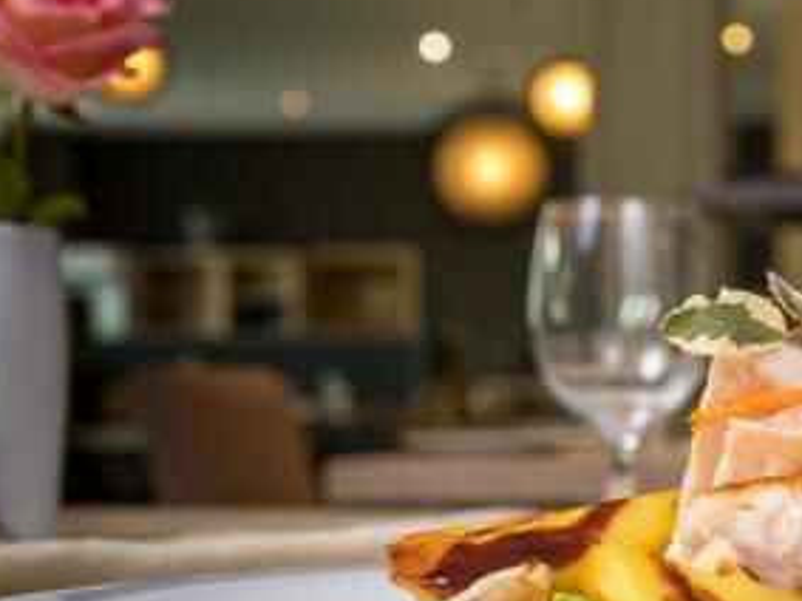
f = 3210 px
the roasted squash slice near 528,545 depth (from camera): 648 mm
